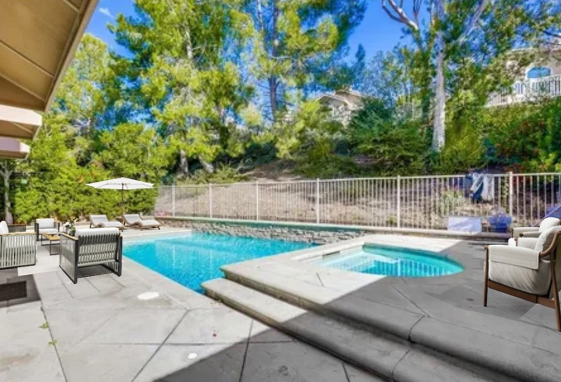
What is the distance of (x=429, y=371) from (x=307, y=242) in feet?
23.3

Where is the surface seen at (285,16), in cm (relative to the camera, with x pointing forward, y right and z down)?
(1425, 26, -839)

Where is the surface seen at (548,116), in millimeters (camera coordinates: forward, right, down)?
(8590, 7787, -2170)

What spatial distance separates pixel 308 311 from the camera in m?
3.24

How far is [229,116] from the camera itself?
1571cm

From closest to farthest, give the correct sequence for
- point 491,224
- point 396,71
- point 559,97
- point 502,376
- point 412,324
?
point 502,376, point 412,324, point 491,224, point 559,97, point 396,71

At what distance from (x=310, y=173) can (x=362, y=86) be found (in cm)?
495

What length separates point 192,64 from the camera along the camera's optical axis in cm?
1475

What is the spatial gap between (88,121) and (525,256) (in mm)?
20383

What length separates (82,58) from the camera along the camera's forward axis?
16.8 meters

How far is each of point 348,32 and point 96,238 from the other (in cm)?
1390

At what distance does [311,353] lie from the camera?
8.35 feet

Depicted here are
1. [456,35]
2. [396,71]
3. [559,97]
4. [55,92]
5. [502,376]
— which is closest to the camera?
[502,376]

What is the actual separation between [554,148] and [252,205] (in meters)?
9.44

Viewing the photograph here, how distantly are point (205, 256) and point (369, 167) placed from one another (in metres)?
8.20

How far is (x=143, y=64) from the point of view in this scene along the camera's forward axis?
1584 centimetres

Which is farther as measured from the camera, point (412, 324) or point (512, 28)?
point (512, 28)

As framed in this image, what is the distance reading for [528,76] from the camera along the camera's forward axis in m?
10.9

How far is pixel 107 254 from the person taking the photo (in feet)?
16.3

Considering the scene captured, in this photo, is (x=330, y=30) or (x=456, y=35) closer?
(x=456, y=35)

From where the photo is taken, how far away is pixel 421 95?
12119mm

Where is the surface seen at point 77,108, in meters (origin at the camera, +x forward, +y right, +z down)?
(16.77, -11.46, -4.69)

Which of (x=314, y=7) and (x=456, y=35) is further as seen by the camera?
(x=314, y=7)
